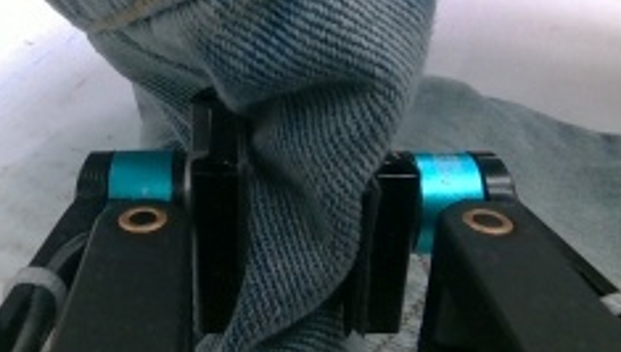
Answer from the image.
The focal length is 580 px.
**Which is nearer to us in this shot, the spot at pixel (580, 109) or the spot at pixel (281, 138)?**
The spot at pixel (281, 138).

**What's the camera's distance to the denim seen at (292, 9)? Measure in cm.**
7.4 centimetres.

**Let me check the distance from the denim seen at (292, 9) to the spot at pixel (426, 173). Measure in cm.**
3.4 centimetres.

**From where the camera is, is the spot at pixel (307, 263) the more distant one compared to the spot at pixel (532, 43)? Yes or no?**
No.

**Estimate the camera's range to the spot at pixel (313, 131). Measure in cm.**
8.2 centimetres.

